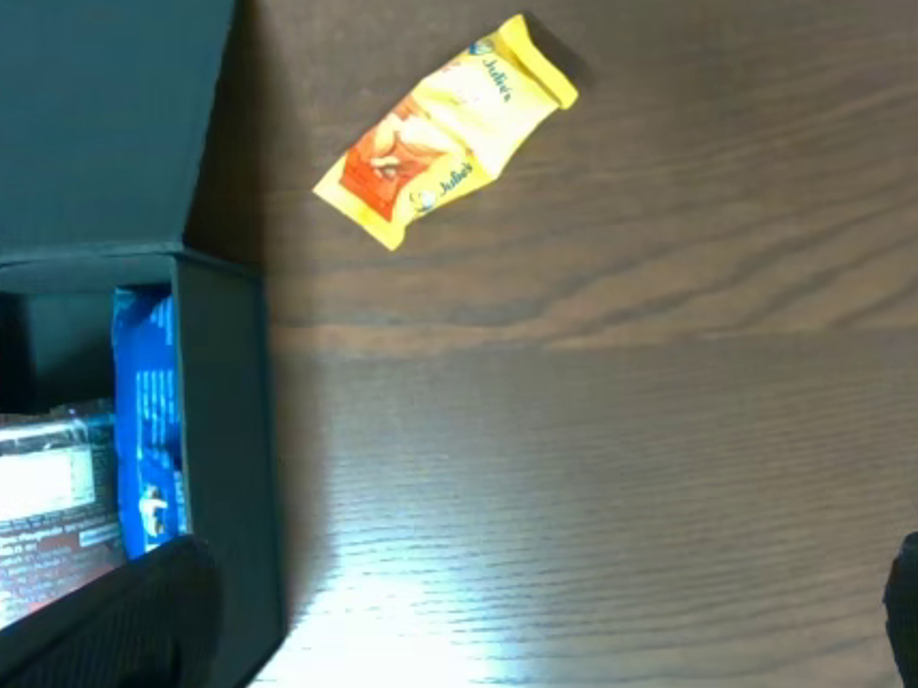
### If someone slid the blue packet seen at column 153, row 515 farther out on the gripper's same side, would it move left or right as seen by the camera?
Left

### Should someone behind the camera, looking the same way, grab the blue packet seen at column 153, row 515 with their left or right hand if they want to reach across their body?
Right

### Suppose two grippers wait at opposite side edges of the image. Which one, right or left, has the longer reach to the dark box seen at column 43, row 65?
Right

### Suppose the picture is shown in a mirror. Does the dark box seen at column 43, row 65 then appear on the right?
Yes

